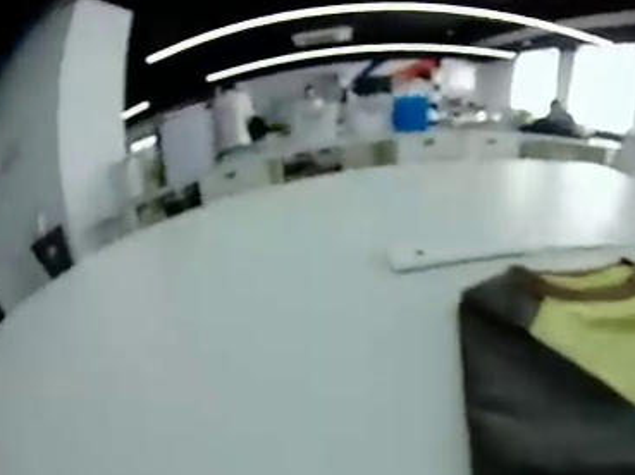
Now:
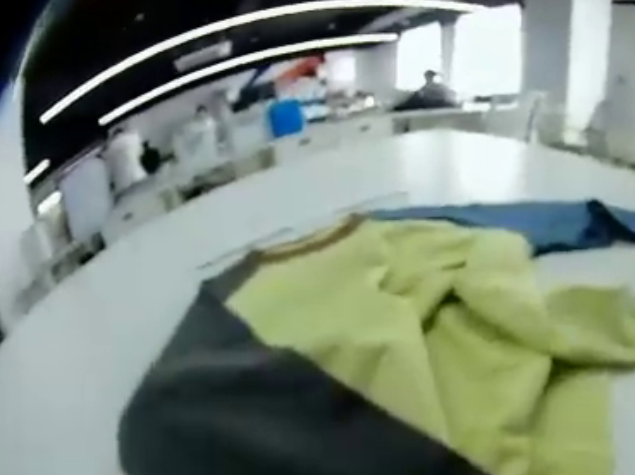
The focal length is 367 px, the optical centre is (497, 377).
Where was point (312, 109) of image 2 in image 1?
[429, 111]
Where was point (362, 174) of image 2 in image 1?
[565, 200]
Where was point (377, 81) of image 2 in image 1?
[490, 96]
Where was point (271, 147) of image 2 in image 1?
[393, 140]
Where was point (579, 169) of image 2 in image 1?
out of view
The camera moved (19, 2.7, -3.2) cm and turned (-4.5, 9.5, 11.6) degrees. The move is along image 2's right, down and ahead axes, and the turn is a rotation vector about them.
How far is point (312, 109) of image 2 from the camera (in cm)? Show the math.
In image 1: (429, 111)
Lens distortion: too large to triangulate
Estimated depth ≈ 370.7 cm
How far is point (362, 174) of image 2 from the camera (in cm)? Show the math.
In image 1: (565, 200)
Lens distortion: too large to triangulate
Estimated depth ≈ 52.3 cm
